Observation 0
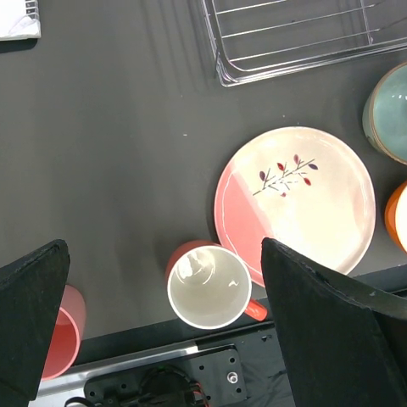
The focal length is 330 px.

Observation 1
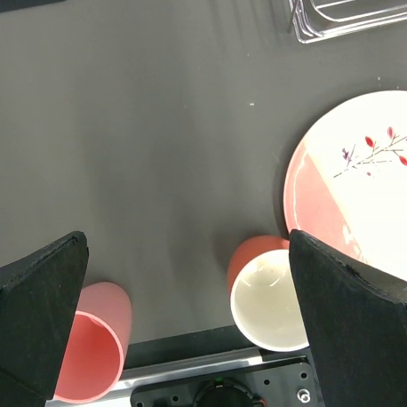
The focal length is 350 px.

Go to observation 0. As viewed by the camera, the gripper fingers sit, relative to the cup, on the right.
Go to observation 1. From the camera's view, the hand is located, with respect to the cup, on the left.
